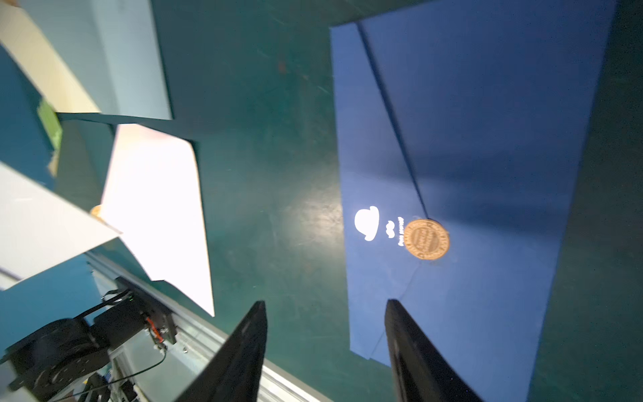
### In photo terms, if a rope tied to the round gold seal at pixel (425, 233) is pulled rightwards, does the round gold seal move away from the centre or toward the centre?
away from the centre

### If this photo were printed and then turned round through a half circle, which side would the dark blue paper envelope be on, left or right?
left

### If I rotate the picture 270 degrees clockwise, is the gripper below or above the round gold seal?
below

